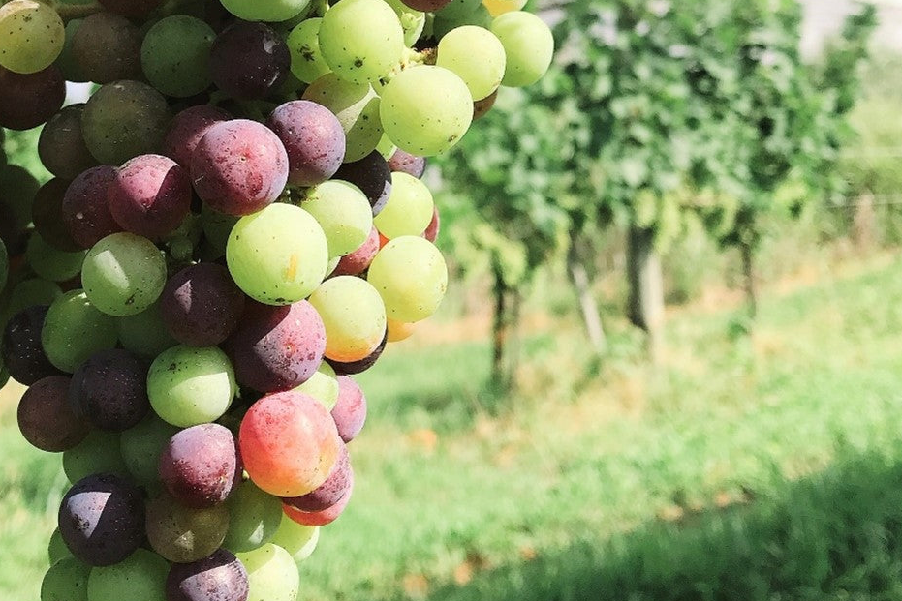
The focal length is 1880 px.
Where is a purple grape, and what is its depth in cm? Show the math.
Position in the image: (102, 520)
Endpoints: (92, 566), (112, 474)
Size in pixels = sqrt((112 - 92)^2 + (566 - 474)^2) = 94 px
Physical size: about 1.4 cm
Distance from the camera = focal length * physical size / size in pixels = 1880 * 1.4 / 94 = 28.0 cm
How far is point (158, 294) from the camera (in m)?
0.278
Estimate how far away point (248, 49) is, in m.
0.281
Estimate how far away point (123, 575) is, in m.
0.282
